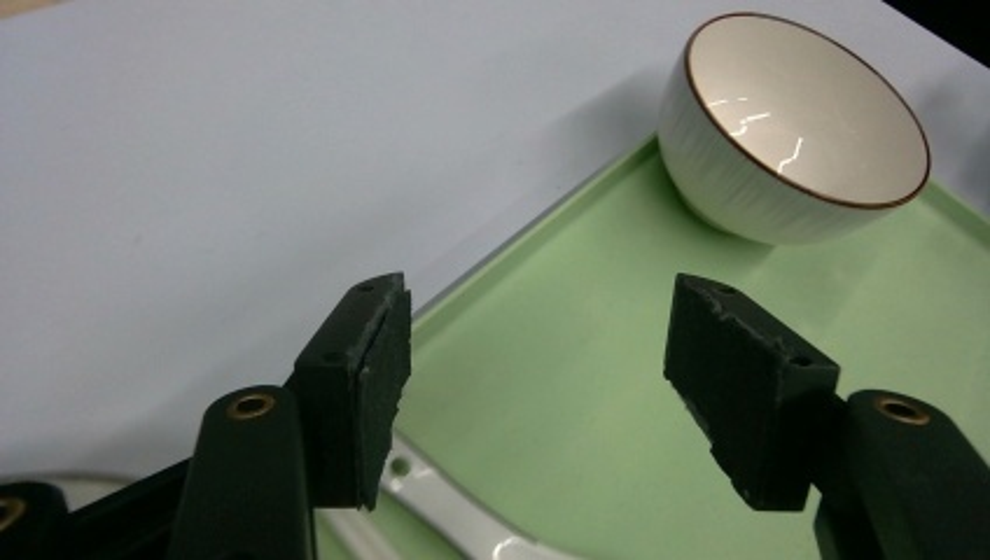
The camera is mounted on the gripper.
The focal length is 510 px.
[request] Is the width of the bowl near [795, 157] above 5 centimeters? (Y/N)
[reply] Y.
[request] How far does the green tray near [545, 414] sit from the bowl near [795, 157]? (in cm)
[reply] 18 centimeters or so.
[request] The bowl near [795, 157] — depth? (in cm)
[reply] It's 25 centimeters away.
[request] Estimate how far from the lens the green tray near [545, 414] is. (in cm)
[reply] I'd say 20 centimeters.
